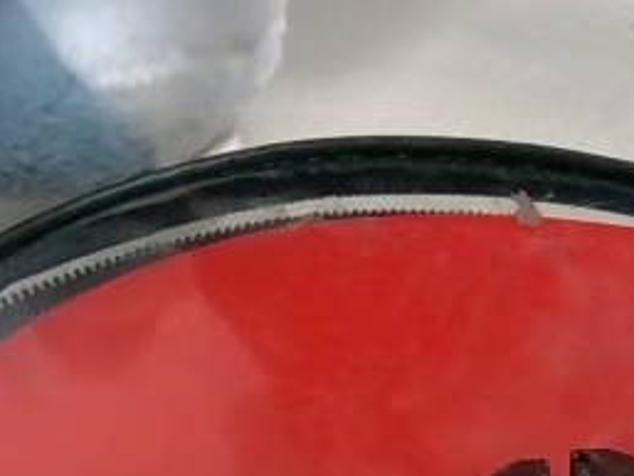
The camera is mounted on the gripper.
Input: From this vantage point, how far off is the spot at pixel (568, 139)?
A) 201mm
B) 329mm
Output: A)
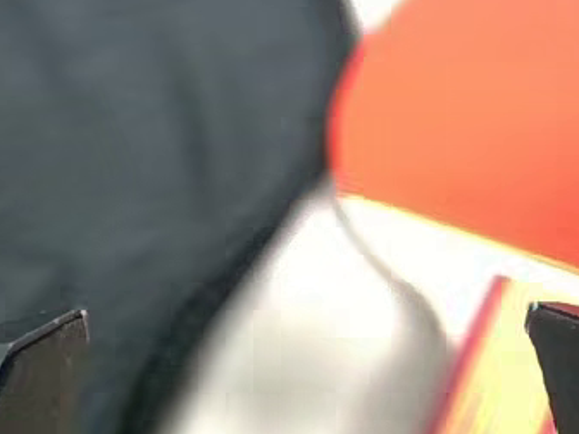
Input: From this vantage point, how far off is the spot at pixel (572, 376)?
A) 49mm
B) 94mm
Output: B)
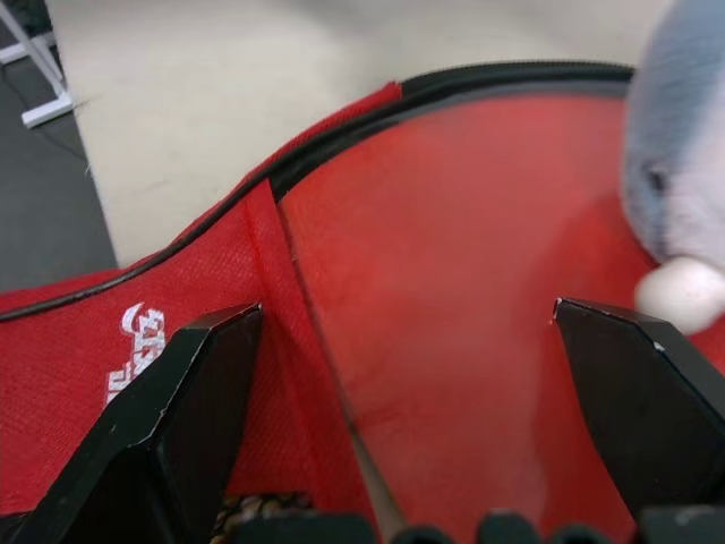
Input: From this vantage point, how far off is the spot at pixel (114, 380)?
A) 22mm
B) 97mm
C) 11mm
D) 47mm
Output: B)
